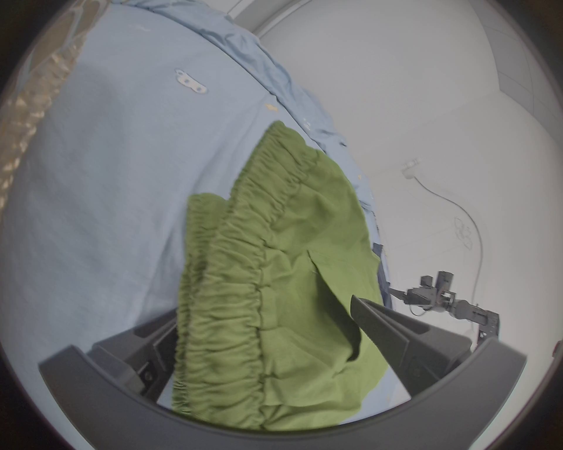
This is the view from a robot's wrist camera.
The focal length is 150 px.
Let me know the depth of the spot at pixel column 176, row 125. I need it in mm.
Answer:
92 millimetres
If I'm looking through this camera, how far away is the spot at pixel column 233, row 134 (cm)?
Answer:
14.4 centimetres
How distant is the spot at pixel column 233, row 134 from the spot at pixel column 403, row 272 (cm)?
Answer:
108.8 centimetres
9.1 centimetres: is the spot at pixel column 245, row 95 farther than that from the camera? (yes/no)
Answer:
Yes
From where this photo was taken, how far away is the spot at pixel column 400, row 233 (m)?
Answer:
0.873 metres
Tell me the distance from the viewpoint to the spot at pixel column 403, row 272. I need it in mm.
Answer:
760 millimetres
